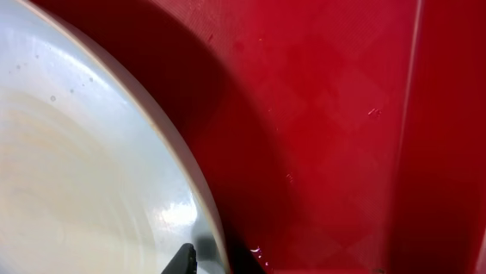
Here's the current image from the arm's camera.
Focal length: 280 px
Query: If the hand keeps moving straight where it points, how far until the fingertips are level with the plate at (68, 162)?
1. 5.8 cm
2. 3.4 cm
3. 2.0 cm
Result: 3. 2.0 cm
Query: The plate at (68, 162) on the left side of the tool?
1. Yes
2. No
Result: 1. Yes
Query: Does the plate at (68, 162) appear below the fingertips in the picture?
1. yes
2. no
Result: 2. no
